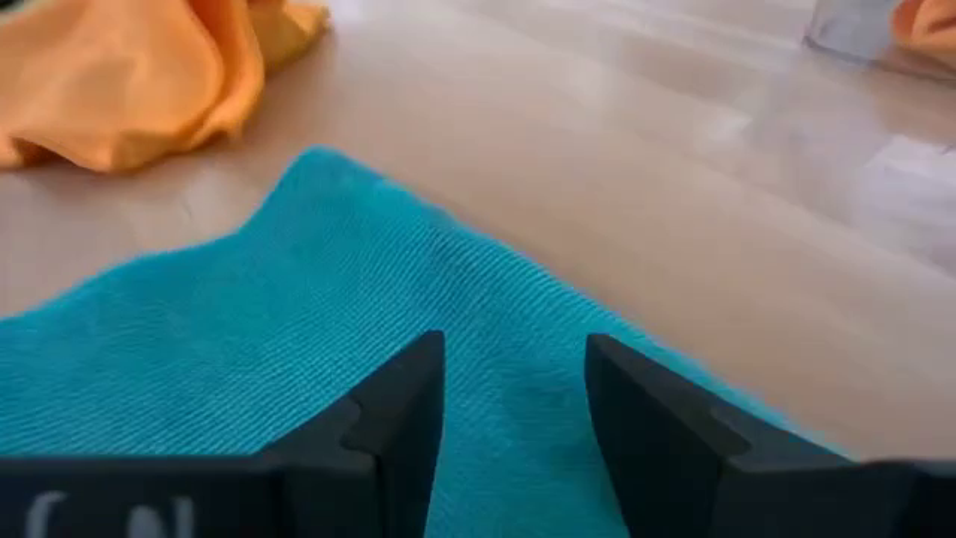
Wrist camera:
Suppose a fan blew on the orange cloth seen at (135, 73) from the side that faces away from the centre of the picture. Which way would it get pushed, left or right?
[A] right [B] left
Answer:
A
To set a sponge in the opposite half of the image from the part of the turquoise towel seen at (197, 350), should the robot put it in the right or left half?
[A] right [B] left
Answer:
A
